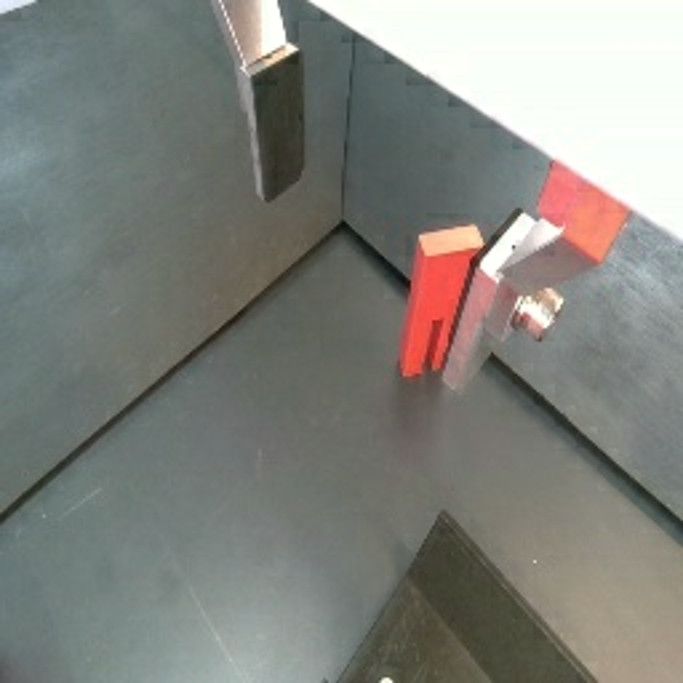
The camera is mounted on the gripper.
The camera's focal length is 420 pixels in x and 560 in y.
Q: need distance point (x=20, y=252) to the red peg located at (x=436, y=300)
A: Roughly 0.281 meters in a straight line.
Q: need distance the bare dark floor located at (x=188, y=508) to point (x=212, y=620)
A: Roughly 0.059 meters in a straight line.
Q: need distance point (x=388, y=617) to point (x=137, y=417)
A: Roughly 0.212 meters in a straight line.
Q: need distance point (x=564, y=137) to point (x=556, y=513)
A: Roughly 0.272 meters in a straight line.
Q: Under 0.5 meters from the camera, the bare dark floor located at (x=188, y=508)? (yes/no)
A: Yes.
